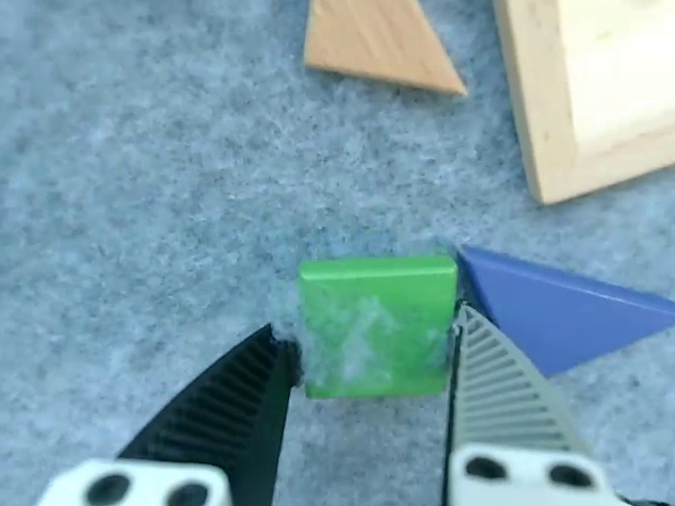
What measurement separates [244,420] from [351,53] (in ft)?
0.242

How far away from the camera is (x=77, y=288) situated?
0.415ft

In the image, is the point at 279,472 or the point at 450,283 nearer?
the point at 450,283

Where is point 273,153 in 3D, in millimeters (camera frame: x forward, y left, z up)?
(111, 15, 23)

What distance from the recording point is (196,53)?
0.331 ft

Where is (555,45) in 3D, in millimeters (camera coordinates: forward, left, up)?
(93, -42, 40)

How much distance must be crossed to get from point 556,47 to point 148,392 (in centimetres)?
13.6

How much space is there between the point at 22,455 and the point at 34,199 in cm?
9.1

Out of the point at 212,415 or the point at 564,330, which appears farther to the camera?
the point at 564,330

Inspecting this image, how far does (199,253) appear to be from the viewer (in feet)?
0.402

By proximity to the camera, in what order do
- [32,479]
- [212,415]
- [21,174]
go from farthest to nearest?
1. [32,479]
2. [21,174]
3. [212,415]

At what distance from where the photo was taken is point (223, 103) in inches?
4.17

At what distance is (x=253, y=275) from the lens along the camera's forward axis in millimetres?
126

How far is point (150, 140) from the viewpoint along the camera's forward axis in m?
0.109

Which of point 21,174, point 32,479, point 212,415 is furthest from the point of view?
point 32,479

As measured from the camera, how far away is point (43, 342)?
13.4cm

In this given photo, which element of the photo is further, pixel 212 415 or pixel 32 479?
pixel 32 479

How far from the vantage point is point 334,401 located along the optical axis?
146 millimetres

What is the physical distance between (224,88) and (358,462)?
122 mm

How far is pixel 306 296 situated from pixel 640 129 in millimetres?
81

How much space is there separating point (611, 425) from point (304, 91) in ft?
0.454

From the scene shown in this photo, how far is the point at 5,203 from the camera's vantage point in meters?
0.116

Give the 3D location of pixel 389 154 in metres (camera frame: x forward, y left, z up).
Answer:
(0.112, -0.012, 0.023)
